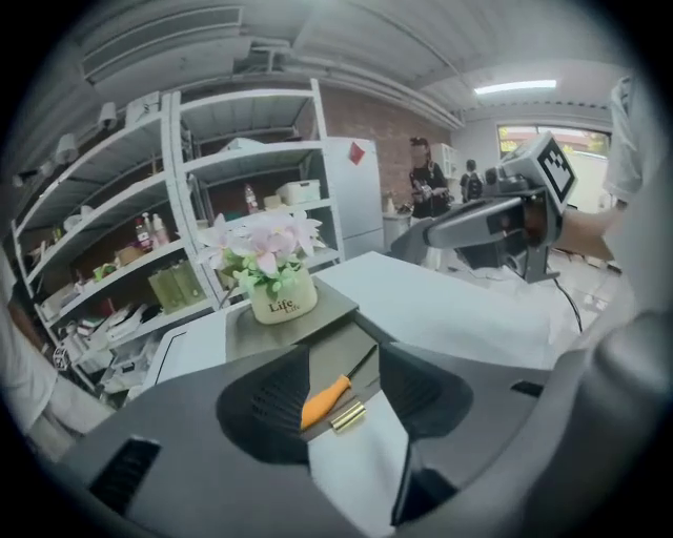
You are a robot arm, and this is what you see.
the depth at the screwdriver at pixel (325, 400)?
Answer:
About 153 millimeters.
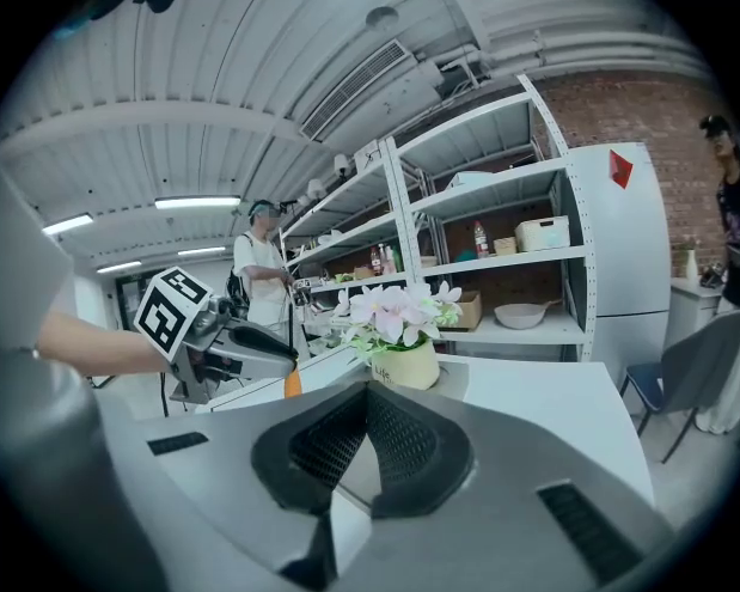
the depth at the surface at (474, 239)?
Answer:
About 1389 millimeters.
